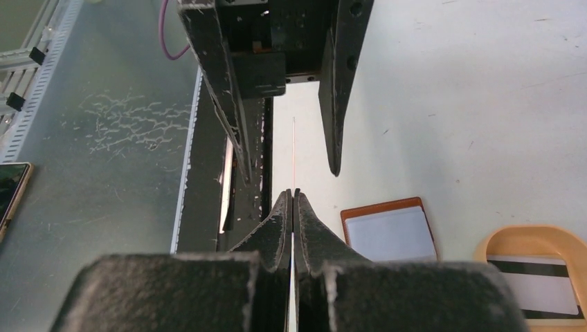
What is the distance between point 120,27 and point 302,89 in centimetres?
46.6

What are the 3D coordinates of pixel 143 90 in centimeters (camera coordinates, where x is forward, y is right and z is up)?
(55.3, -28.5, 14.2)

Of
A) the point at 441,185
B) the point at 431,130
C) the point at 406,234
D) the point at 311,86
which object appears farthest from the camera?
the point at 311,86

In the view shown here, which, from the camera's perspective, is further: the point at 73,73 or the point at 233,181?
the point at 73,73

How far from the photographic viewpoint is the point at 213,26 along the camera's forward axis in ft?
0.540

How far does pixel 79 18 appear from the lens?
698 millimetres

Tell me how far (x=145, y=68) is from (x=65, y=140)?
0.195 m

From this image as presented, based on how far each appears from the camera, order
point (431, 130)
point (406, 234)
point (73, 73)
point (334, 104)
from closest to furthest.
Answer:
point (334, 104) < point (406, 234) < point (431, 130) < point (73, 73)

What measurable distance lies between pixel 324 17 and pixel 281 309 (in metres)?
0.180

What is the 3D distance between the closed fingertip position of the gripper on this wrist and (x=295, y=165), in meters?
0.288

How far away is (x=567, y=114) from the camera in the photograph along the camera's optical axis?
399mm

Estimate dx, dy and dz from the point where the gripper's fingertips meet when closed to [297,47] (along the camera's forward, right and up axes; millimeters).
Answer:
(56, 2, 99)

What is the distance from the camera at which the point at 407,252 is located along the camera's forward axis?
35.3cm

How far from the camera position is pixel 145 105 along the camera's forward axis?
1.758ft

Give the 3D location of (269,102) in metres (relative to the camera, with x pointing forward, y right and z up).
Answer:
(0.495, -0.044, 0.106)

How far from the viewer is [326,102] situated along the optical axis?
8.59 inches

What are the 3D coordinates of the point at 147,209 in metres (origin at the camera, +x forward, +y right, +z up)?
(0.443, -0.222, -0.065)

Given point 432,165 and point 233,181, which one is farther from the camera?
point 233,181

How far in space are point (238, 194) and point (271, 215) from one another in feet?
1.076

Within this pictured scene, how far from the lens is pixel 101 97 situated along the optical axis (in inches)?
22.32

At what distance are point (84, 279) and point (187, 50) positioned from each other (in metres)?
0.626

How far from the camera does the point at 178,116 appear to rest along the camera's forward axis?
0.510 metres

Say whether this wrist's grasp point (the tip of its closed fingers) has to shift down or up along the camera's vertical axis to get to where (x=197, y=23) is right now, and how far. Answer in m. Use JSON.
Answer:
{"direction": "up", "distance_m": 0.094}

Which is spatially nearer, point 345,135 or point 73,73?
point 345,135

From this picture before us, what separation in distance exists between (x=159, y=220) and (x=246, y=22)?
0.342 meters

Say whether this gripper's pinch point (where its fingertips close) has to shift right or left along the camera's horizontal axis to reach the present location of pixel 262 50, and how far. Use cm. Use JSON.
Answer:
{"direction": "left", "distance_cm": 2.2}

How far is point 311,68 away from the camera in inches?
9.14
